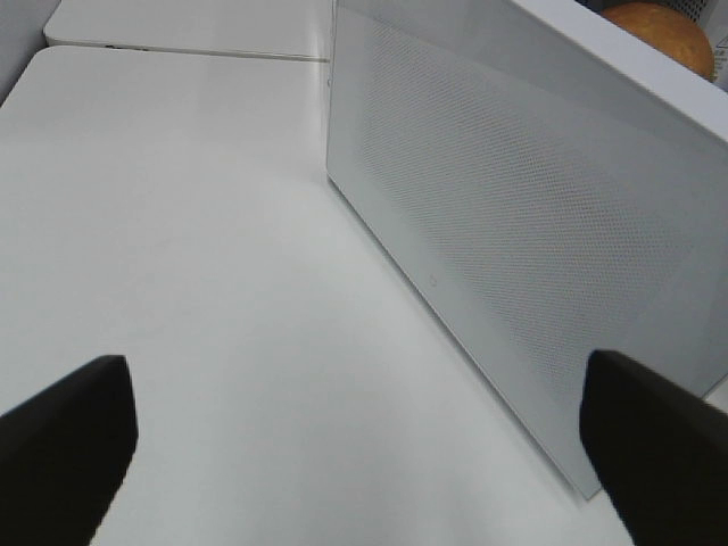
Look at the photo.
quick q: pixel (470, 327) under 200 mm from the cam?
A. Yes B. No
B. No
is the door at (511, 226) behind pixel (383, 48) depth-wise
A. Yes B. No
B. No
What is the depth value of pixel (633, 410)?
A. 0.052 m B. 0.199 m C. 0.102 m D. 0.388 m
C. 0.102 m
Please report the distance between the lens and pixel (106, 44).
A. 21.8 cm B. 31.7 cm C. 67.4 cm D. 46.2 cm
C. 67.4 cm
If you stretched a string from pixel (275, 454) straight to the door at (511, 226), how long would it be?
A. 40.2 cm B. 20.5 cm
B. 20.5 cm
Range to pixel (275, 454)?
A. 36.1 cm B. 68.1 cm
A. 36.1 cm
